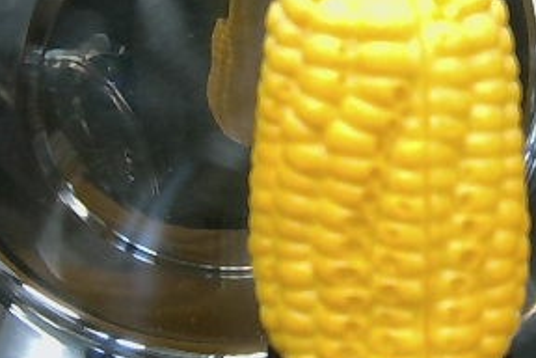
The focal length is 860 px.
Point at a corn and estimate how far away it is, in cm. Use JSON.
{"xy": [389, 189], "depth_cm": 12.2}
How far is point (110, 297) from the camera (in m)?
0.284
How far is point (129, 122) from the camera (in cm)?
28.2
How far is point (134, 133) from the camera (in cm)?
28.4
